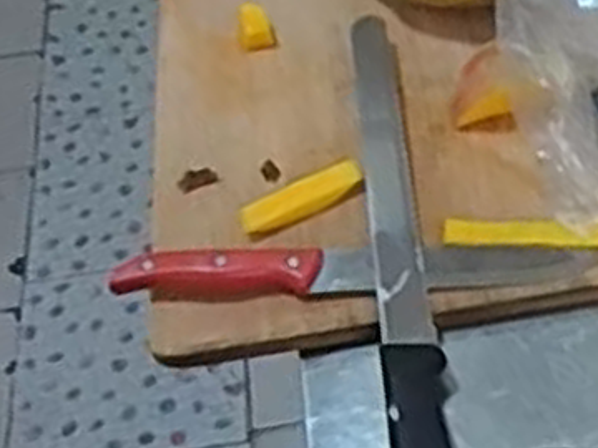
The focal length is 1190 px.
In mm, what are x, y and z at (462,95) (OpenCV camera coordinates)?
(102, -81, 739)

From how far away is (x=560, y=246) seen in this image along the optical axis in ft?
2.187

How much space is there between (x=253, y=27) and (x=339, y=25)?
0.059 metres

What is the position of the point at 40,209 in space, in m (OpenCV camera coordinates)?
(-0.351, -0.022, 1.736)

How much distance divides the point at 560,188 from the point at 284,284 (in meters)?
0.167

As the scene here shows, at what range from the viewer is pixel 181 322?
2.243ft

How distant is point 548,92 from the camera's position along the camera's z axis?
677mm

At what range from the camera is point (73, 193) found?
68.84 inches

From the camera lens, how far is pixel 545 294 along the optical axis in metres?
0.660

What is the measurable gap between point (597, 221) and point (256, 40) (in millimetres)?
268

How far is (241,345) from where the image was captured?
0.668 meters

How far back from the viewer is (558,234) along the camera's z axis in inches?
26.37

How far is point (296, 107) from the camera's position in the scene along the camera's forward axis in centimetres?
76.7

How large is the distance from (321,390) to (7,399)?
975 mm

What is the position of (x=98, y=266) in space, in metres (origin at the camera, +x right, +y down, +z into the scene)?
(-0.263, 0.055, 1.675)

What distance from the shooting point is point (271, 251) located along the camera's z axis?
0.684 m

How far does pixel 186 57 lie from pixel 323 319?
232mm
